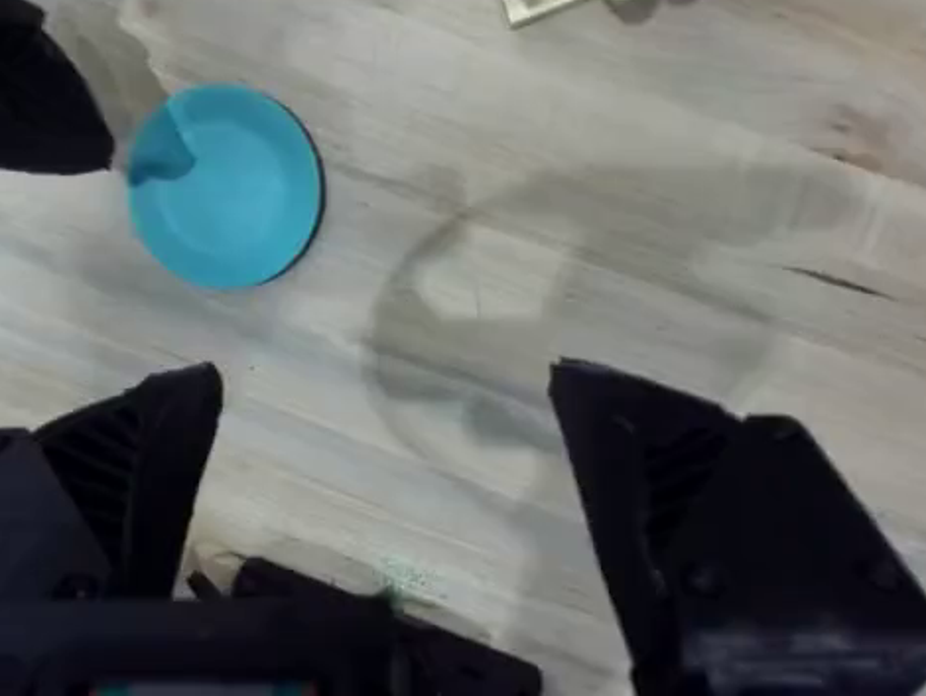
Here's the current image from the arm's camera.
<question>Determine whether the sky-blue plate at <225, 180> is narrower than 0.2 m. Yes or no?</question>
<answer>Yes</answer>
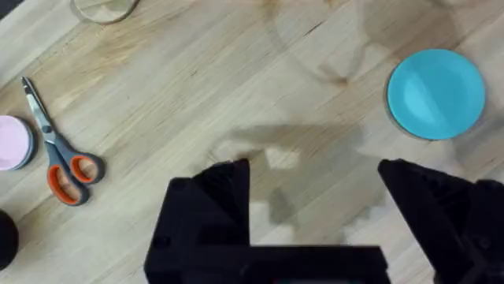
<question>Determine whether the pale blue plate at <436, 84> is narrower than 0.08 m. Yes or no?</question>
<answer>No</answer>
